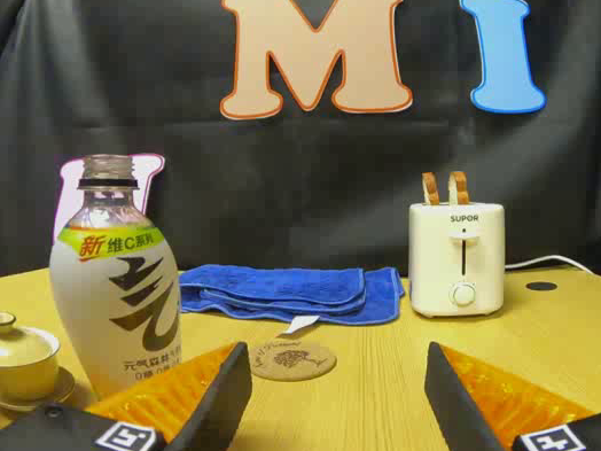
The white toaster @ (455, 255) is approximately 126 mm in width.
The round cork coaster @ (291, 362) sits 357 mm from the camera.
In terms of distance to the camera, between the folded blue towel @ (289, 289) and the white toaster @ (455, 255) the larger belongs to the folded blue towel.
